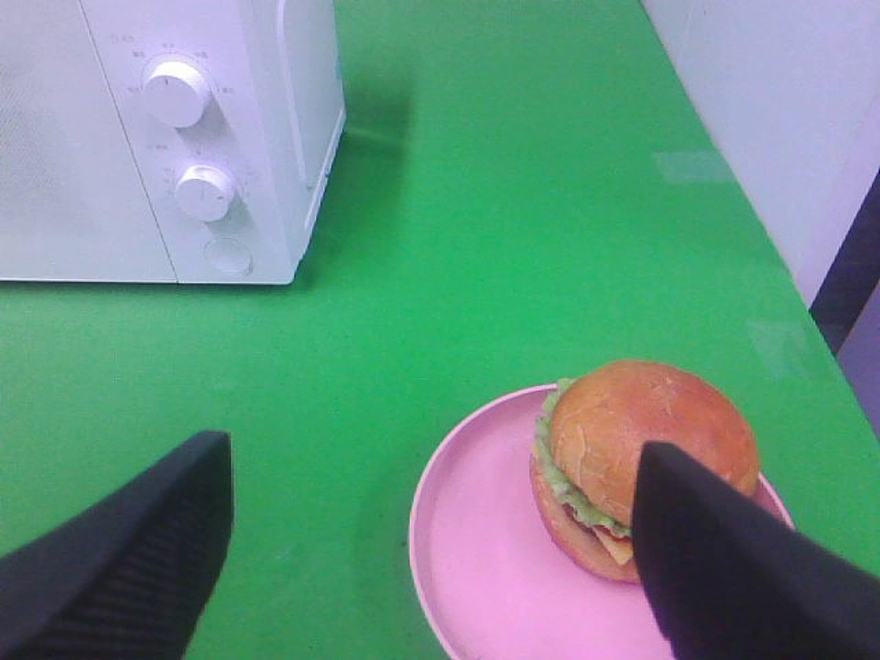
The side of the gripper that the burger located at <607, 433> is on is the right.
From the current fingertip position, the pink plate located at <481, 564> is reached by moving 2.7 cm right, 20.2 cm down and 20.9 cm forward.
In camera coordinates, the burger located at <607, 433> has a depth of 34.2 cm.
